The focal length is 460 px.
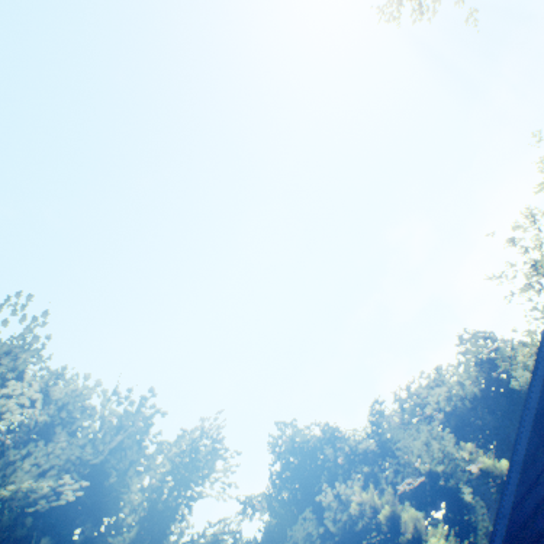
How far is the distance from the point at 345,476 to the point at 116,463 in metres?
31.0

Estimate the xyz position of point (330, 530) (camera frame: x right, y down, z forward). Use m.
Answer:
(4.99, 22.79, 39.14)

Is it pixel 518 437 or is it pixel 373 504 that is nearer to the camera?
pixel 518 437

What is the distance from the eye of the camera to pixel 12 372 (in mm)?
21708

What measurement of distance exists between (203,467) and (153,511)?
4.18 m

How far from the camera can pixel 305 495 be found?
47.9 m

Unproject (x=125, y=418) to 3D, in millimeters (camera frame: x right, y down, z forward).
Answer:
(-9849, 9915, 29911)

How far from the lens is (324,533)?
40240 mm

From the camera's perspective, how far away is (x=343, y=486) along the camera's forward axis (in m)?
40.6

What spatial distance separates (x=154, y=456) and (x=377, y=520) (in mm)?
18949

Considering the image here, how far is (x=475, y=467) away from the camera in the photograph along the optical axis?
219 feet

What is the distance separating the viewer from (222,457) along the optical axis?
3135 centimetres

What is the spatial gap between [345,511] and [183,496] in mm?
15039

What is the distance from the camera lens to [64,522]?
2477 cm

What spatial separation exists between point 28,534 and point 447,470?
122ft

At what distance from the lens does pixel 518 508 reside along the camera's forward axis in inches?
350

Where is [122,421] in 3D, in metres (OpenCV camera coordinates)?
(-10.16, 10.23, 30.25)

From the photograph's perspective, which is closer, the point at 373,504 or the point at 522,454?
the point at 522,454

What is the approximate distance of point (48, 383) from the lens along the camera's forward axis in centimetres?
2820

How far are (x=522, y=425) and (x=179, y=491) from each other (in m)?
27.3
